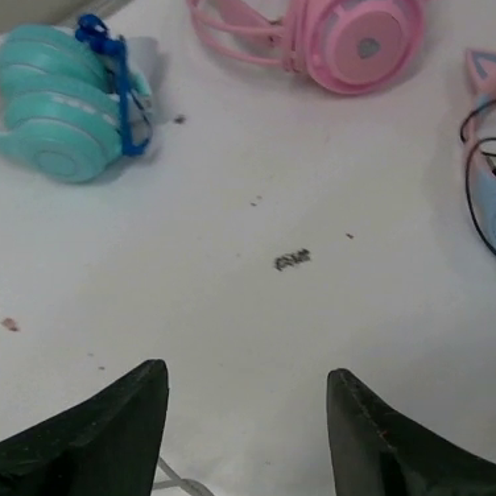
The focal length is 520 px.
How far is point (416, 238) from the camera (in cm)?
40.2
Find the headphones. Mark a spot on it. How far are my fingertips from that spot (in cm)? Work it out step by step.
Where the fingertips would meet: pixel (243, 378), depth: about 14.9 cm
Headphones: pixel (354, 45), depth: about 39.3 cm
Forward = object depth - fingertip depth = 39.3 - 14.9 = 24.4 cm
Right of the fingertips: about 7.4 cm
Down from the fingertips: about -22.6 cm
Straight-line distance = sqrt(forward^2 + right^2 + down^2) = sqrt(24.4^2 + 7.4^2 + (-22.6)^2) = 34.1 cm
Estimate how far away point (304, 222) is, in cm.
41.2
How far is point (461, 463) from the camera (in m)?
0.080
